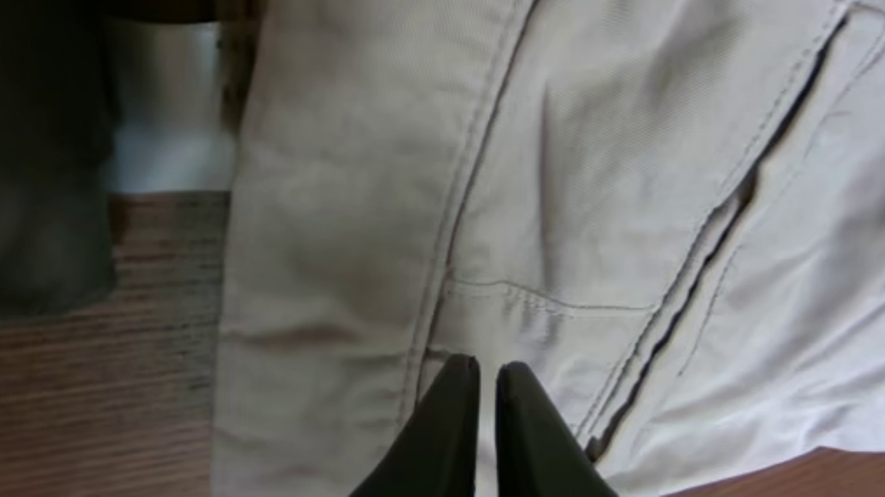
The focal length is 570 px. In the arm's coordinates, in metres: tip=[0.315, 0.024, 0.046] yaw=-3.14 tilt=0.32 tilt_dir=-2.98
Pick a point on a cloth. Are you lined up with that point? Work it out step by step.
Cloth: pixel (648, 154)
Going straight down, the gripper lands at: (455, 315)
Error right in the image ~ 0.035 m
Error up in the image ~ 0.033 m
Image right, in the arm's axes = (cos(yaw), sin(yaw)) = (cos(-3.14), sin(-3.14)) = (-1.000, -0.002)
Image up, in the arm's axes = (-sin(yaw), cos(yaw)) = (0.002, -1.000)
Move = error right * image right + error up * image up = 0.035 * (-1.000, -0.002) + 0.033 * (0.002, -1.000) = (-0.035, -0.033) m
New position = tip + move = (0.315, 0.024) + (-0.035, -0.033) = (0.280, -0.009) m
Distance to move = sqrt((-0.035)**2 + (-0.033)**2) = 0.048 m
Lined up (within 0.02 m)? 0.048 >= 0.02, so no
